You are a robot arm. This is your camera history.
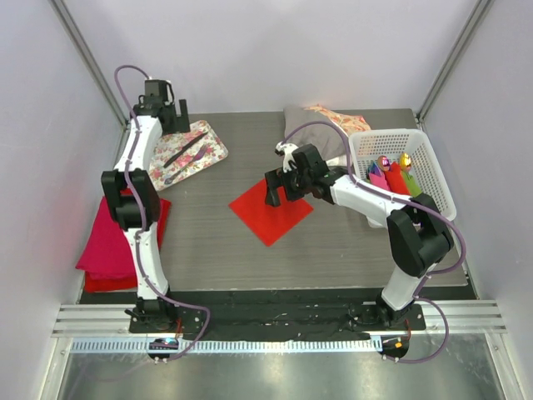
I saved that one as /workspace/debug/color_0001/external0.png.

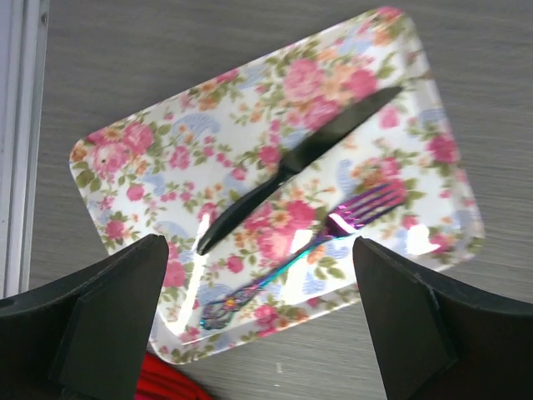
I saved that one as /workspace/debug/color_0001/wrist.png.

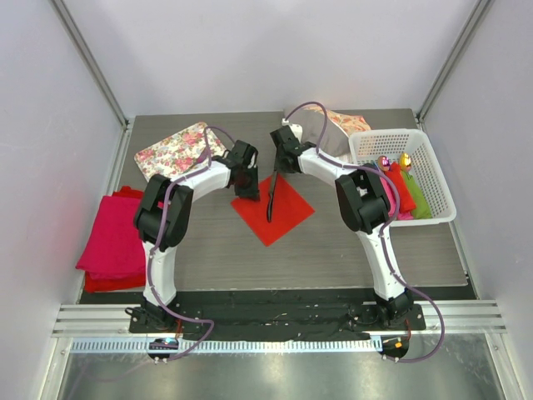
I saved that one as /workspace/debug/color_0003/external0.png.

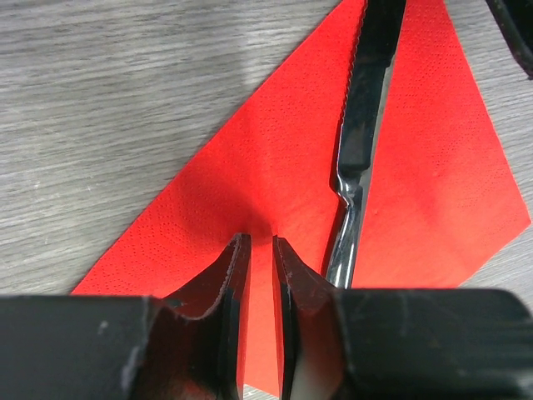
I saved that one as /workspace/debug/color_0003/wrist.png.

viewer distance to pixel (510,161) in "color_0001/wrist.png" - 27.0 cm
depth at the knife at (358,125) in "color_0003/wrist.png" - 14.0 cm
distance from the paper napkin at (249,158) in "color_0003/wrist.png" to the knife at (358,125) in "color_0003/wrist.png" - 4.9 cm
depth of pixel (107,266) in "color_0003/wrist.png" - 13.7 cm
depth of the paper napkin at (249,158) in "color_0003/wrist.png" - 13.5 cm
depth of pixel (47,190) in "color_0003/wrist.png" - 11.6 cm
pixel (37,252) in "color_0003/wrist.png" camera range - 12.5 cm
